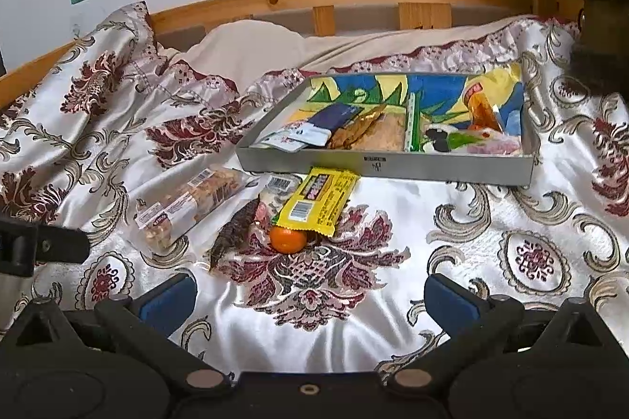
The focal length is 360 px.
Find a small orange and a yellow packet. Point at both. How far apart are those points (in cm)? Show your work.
Small orange: at (288, 241), depth ≈ 31.5 cm
Yellow packet: at (314, 207), depth ≈ 32.3 cm
Difference in the image plane ≈ 3.9 cm
Depth difference = 32.3 - 31.5 = 0.8 cm
Distance = √(difference in the image plane² + depth difference²) = √(3.9² + 0.8²) = 4.0 cm
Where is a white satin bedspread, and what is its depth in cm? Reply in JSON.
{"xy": [594, 229], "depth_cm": 25.4}
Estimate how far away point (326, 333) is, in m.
0.241
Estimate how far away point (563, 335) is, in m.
0.062
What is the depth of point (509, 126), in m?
0.381
